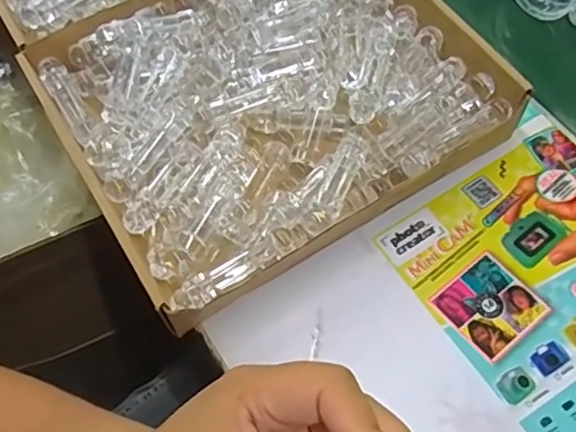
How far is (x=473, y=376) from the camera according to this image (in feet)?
1.38

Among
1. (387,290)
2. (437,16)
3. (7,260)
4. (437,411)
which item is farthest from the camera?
(7,260)

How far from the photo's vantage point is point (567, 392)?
0.41 meters

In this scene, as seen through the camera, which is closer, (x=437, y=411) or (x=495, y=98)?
(x=437, y=411)

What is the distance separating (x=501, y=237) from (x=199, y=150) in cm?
23.9

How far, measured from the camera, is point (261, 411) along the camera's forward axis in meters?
0.21

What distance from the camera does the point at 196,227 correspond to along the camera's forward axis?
444 mm

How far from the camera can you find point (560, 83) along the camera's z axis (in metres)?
0.77

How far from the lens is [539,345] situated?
16.82 inches

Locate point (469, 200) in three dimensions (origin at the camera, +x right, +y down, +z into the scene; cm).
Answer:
(14.1, -1.2, 48.3)

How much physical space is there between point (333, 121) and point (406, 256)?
0.13 meters

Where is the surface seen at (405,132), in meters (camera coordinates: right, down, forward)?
(0.088, -0.063, 0.470)

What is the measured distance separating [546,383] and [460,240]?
11.6 cm

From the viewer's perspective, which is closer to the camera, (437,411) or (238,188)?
(437,411)

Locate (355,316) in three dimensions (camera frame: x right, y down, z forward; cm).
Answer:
(4.9, 7.3, 44.7)

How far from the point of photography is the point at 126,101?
488 mm

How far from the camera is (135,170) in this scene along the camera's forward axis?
1.519ft

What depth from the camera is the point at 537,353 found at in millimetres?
425

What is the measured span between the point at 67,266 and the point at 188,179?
24.6cm

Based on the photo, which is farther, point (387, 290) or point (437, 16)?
point (437, 16)

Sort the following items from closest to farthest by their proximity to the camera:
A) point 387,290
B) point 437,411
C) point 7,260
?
point 437,411, point 387,290, point 7,260

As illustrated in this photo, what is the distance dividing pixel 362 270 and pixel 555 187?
6.48 inches

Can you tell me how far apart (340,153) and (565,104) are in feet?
1.42
